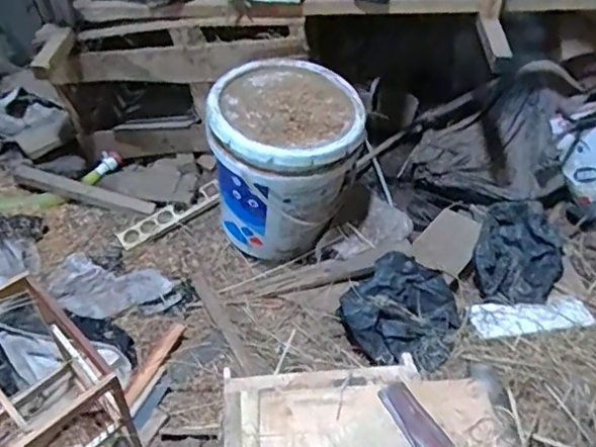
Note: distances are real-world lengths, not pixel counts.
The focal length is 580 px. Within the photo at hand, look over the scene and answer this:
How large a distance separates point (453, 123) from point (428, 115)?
12.7cm

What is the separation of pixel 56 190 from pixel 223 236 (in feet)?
1.385

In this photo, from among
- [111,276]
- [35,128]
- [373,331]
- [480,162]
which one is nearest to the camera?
[373,331]

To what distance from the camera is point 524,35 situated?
1.776 m

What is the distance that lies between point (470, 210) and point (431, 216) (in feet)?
0.288

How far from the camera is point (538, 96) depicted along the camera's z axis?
1.378 meters

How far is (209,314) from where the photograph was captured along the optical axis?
118.4 centimetres

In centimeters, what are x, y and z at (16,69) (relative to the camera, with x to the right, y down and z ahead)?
(-86.1, -47.2, 176.6)

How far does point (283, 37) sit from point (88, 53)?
1.322ft

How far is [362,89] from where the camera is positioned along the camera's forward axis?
1603 mm

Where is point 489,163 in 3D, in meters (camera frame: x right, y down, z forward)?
(0.457, -0.144, 1.377)

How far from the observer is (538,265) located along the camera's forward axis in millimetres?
1179

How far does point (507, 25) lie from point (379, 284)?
1080 millimetres

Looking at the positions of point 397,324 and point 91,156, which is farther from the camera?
point 91,156

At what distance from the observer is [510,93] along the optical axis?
141.4 cm

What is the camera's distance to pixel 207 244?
132.7 cm

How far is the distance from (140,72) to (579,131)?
0.969 meters

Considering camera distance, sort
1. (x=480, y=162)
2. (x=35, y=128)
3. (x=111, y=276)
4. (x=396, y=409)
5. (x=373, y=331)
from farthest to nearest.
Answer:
(x=35, y=128), (x=480, y=162), (x=111, y=276), (x=373, y=331), (x=396, y=409)

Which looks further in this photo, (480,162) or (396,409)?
(480,162)

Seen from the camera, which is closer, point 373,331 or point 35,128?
point 373,331

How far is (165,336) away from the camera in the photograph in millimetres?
1105

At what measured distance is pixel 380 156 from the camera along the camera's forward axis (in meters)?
1.541

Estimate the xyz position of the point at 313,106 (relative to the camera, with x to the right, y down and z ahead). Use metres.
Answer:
(0.030, -0.231, 1.140)
